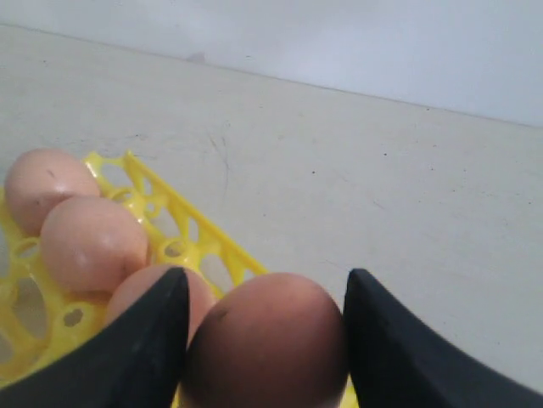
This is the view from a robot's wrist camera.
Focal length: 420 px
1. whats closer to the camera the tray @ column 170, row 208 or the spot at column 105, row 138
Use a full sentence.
Looking at the tray @ column 170, row 208 and the spot at column 105, row 138, the camera sits closer to the tray @ column 170, row 208.
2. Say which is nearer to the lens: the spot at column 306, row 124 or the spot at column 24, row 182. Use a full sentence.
Looking at the spot at column 306, row 124 and the spot at column 24, row 182, the camera sits closer to the spot at column 24, row 182.
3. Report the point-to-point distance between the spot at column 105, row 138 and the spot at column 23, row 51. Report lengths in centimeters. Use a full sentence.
As the crow flies, the spot at column 105, row 138 to the spot at column 23, row 51 is 19.7 centimeters.
